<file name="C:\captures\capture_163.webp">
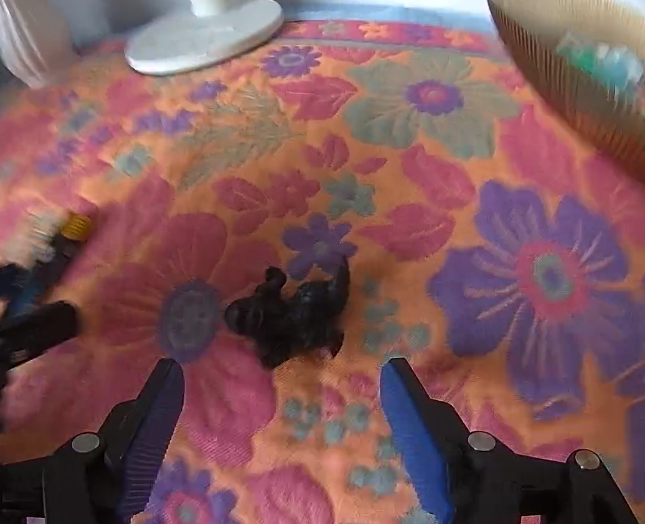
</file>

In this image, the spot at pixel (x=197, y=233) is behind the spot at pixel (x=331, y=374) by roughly 0.04 metres.
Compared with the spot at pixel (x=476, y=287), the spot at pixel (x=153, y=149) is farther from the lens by 0.07 metres.
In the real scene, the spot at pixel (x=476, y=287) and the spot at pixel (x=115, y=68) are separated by 0.37 metres, point to point.
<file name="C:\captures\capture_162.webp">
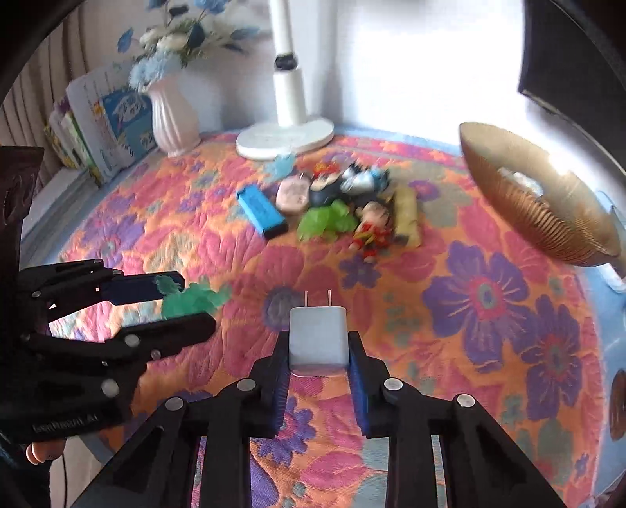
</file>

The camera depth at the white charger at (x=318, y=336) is 0.10 metres.
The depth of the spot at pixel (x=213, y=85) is 0.36 metres.
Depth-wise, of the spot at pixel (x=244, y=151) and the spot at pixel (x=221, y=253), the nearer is the spot at pixel (x=221, y=253).
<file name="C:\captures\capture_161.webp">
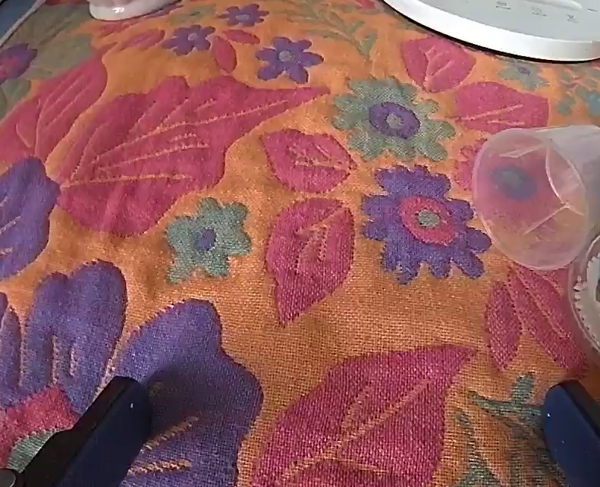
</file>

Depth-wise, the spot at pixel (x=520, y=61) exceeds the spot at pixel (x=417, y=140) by 0.03 metres.
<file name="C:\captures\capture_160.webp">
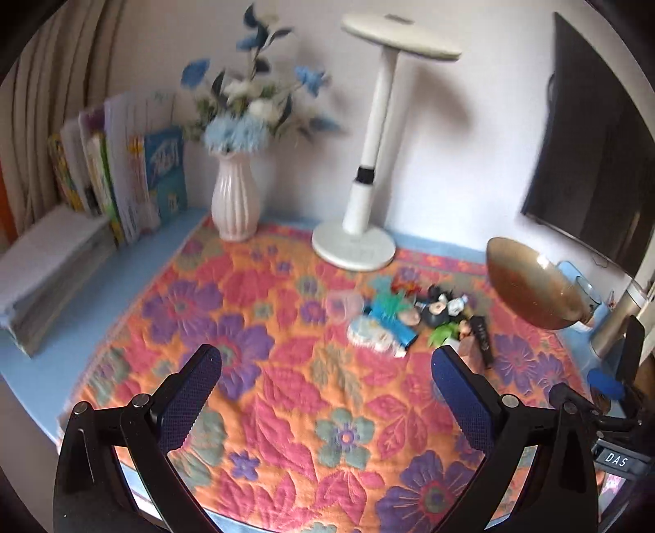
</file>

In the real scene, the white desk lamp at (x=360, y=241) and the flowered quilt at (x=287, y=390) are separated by 0.31 metres, point to point.
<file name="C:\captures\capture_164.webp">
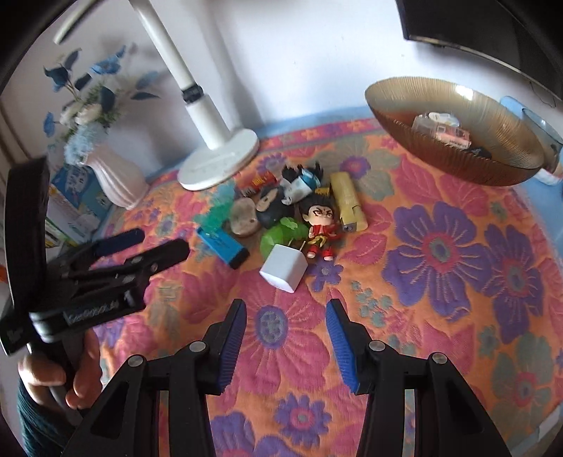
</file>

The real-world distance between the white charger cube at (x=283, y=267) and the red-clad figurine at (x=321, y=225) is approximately 0.05 metres.
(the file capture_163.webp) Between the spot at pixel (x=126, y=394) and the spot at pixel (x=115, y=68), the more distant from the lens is the spot at pixel (x=115, y=68).
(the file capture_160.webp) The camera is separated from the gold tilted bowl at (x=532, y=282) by 0.44 metres.
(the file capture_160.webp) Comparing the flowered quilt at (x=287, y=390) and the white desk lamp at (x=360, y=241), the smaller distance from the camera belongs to the flowered quilt.
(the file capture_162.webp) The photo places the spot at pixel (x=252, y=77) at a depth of 0.34 metres.
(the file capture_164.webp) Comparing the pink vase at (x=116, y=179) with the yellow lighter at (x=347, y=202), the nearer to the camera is the yellow lighter.
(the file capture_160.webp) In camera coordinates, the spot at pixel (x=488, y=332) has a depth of 0.30 metres.
